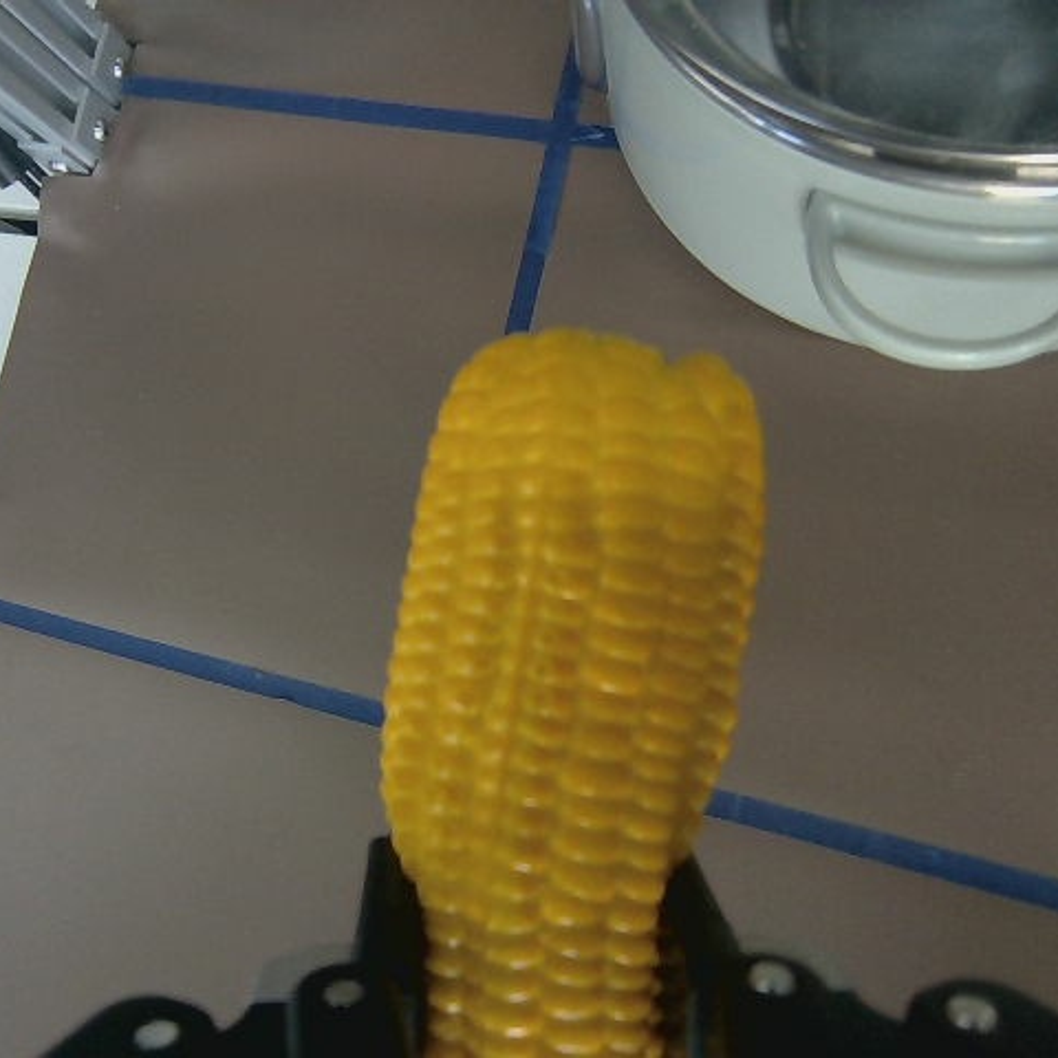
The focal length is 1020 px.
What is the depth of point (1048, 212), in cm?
23.5
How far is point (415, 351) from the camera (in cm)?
41.7
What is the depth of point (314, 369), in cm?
42.9
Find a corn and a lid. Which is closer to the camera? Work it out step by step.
Corn: at (587, 541), depth ≈ 13.4 cm
Lid: at (959, 89), depth ≈ 34.8 cm
Depths: 13.4 < 34.8
Closer: corn
